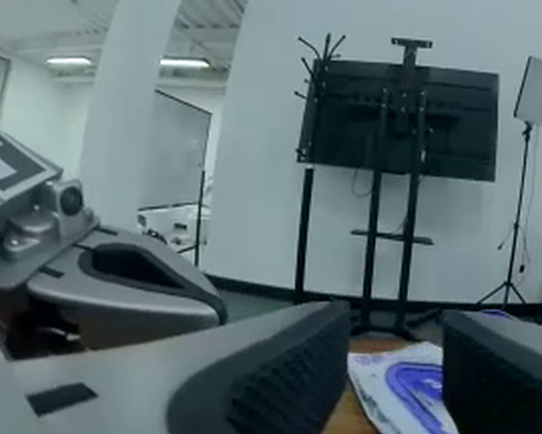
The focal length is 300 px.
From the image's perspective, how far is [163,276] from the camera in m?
0.21

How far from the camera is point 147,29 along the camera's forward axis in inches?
55.40

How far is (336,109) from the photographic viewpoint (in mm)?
1708

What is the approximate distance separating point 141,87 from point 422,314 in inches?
79.54

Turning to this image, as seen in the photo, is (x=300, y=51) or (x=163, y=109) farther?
(x=163, y=109)

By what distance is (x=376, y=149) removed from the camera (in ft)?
5.18

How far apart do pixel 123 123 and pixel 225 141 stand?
0.90 meters

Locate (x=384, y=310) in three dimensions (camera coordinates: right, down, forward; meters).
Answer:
(0.732, 0.667, 1.997)

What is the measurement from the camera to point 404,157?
5.135ft

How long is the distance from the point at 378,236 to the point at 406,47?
111.5 cm

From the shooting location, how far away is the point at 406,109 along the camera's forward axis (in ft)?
4.86

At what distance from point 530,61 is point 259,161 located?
189.0cm

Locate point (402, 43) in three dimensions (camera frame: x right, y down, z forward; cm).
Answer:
(68.6, -99.5, 143.7)

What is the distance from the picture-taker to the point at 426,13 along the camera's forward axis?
1.66 m

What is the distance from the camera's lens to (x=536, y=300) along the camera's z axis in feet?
5.35

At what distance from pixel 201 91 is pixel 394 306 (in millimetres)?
4497

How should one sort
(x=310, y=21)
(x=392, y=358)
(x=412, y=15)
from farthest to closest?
(x=310, y=21), (x=412, y=15), (x=392, y=358)

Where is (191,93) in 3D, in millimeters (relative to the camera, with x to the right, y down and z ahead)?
(-1406, -1968, 5082)

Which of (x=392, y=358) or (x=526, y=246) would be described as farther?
(x=526, y=246)

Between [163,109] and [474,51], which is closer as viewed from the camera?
[474,51]

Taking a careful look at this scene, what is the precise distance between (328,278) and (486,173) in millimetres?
1268

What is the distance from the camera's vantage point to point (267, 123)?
215.1 cm

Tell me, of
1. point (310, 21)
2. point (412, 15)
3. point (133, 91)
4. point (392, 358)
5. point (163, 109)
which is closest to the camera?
point (392, 358)
